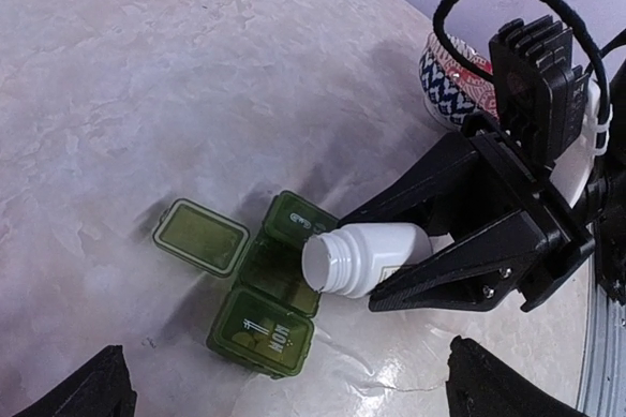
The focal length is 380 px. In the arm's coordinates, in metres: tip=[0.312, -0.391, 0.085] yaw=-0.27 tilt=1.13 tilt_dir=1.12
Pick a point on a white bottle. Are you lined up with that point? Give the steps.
White bottle: pixel (345, 261)
Going straight down, the gripper lands at: (227, 390)
Error right in the picture: about 0.035 m
Error up in the picture: about 0.047 m
Picture right, in the arm's axes = (cos(yaw), sin(yaw)) = (cos(-0.27), sin(-0.27)) = (0.964, -0.267)
Picture up, in the arm's axes = (-sin(yaw), cos(yaw)) = (0.267, 0.964)
Move = error right * picture right + error up * picture up = 0.035 * (0.964, -0.267) + 0.047 * (0.267, 0.964) = (0.046, 0.036) m
Goal = tip + move = (0.312, -0.391) + (0.046, 0.036) = (0.358, -0.355) m
Distance to move = sqrt(0.046^2 + 0.036^2) = 0.058 m
Lined up (within 0.02 m)? 0.058 >= 0.02, so no
